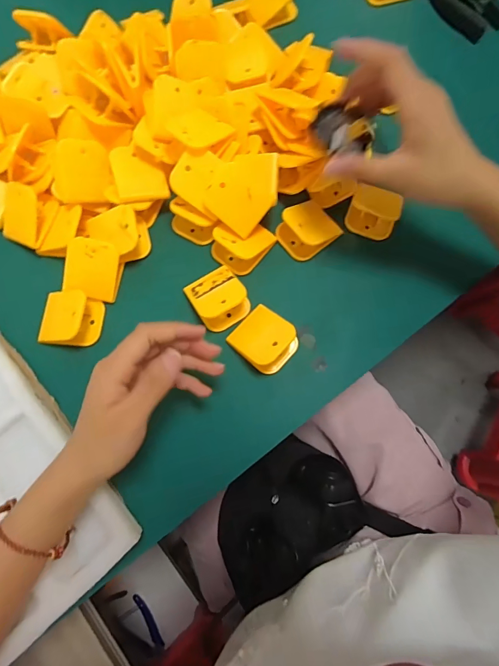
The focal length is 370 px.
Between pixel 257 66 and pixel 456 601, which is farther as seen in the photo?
pixel 257 66

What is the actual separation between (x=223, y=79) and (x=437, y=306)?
31.8cm

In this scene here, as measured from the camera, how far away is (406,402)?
1.107 m

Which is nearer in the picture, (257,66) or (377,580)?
(377,580)

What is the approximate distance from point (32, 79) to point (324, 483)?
542 mm

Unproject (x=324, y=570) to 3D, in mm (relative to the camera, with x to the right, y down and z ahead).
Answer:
(62, 195, 304)

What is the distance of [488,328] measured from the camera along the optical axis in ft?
3.486

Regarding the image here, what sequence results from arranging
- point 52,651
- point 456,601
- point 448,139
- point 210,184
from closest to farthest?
point 456,601 → point 448,139 → point 210,184 → point 52,651

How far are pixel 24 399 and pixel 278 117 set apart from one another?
347 mm

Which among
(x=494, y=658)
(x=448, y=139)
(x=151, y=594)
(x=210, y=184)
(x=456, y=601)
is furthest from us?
(x=151, y=594)

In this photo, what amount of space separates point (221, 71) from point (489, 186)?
0.286 m

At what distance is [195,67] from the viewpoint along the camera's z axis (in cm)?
36.3

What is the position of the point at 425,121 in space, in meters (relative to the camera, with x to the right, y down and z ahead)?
(0.124, -0.148, 0.259)

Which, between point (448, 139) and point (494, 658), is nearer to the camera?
point (494, 658)

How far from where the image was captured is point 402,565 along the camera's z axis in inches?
10.42

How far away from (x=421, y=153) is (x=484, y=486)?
95.0 cm

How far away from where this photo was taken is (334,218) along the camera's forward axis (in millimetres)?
375

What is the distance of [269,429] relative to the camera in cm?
33.8

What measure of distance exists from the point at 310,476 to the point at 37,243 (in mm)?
396

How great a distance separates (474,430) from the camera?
3.461ft

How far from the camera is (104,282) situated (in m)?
0.350

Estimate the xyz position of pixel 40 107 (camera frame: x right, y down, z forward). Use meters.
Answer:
(-0.210, -0.227, 0.371)

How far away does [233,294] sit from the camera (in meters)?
0.336
